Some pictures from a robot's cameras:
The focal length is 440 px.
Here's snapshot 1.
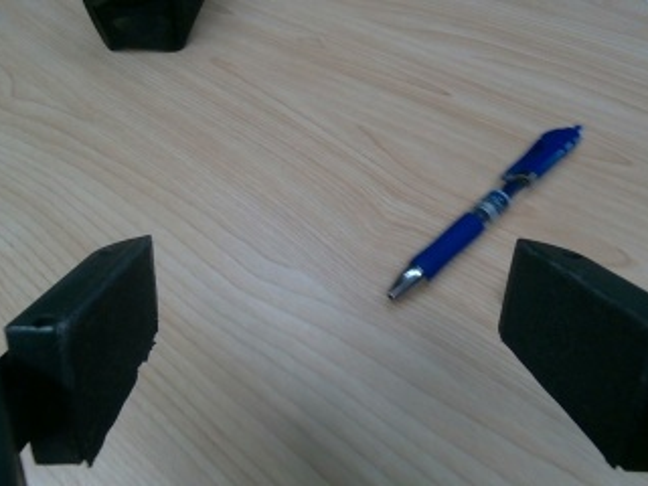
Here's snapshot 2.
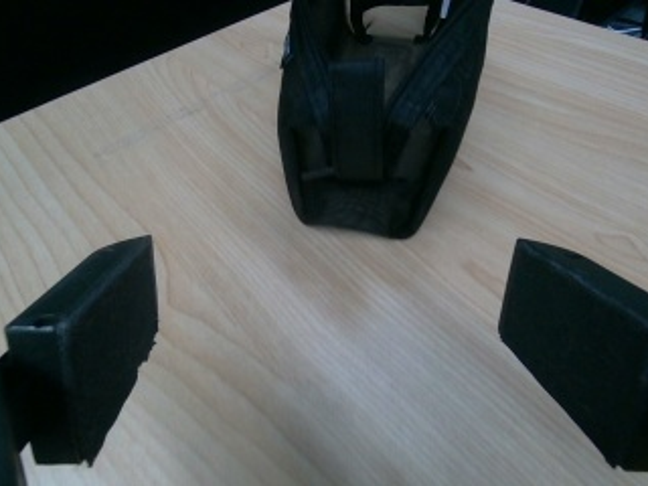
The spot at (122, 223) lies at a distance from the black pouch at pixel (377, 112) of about 0.137 m.
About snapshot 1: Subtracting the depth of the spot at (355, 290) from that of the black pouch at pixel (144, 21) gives 0.092 m.
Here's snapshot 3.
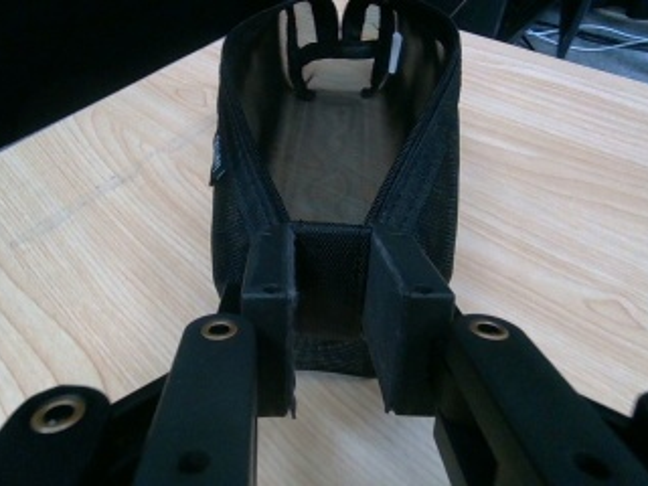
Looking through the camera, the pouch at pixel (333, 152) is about 0.244 m away.
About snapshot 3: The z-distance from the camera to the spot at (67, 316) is 0.178 m.
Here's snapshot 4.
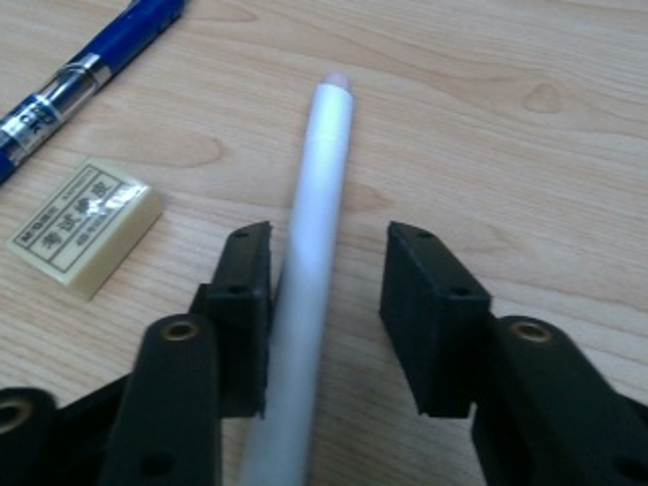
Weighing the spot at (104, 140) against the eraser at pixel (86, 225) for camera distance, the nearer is the eraser at pixel (86, 225).
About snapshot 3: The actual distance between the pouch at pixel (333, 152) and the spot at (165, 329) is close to 0.129 m.
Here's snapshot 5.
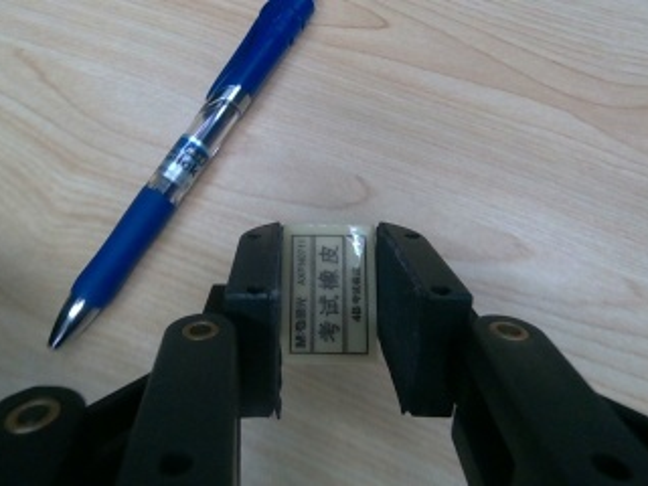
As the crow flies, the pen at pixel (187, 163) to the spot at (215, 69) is 0.042 m.
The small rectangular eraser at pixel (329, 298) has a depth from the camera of 0.105 m.
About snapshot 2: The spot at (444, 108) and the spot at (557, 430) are 0.117 m apart.
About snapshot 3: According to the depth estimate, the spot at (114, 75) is 0.417 m from the camera.
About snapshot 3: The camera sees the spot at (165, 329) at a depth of 0.176 m.
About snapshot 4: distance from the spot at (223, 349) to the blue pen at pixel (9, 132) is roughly 0.101 m
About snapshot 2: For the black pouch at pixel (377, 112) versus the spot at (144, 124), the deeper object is the spot at (144, 124).
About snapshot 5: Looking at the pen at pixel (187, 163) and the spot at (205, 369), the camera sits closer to the spot at (205, 369).
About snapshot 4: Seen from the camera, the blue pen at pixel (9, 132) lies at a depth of 0.118 m.
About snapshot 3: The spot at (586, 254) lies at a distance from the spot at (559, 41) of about 1.366 m.
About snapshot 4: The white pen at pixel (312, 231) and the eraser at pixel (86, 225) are 0.056 m apart.
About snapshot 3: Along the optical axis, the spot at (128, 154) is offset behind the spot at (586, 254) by 0.042 m.
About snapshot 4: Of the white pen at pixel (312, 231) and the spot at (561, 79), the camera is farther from the spot at (561, 79).
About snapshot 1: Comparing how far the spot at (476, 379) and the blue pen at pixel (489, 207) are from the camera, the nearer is the spot at (476, 379).
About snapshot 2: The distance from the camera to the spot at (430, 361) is 0.167 m.
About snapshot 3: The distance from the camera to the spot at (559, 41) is 1.313 m.
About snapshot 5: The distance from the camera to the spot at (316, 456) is 0.122 m.
